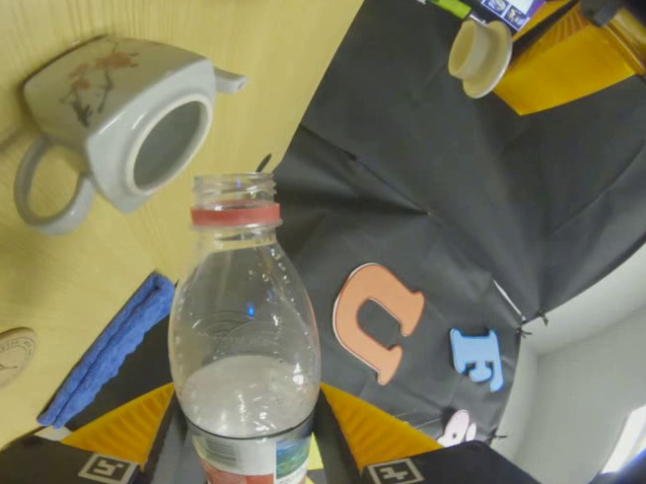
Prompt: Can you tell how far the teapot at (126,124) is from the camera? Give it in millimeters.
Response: 84 mm or so.

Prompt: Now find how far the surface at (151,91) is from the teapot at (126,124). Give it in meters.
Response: Just about 0.016 m.

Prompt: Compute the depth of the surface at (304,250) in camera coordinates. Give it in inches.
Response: The depth is 31.6 in.

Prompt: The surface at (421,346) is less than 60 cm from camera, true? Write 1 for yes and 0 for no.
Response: 0

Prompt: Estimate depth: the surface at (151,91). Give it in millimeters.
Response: Close to 84 mm.

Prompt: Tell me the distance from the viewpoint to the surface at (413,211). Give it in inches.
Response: I'd say 45.1 in.

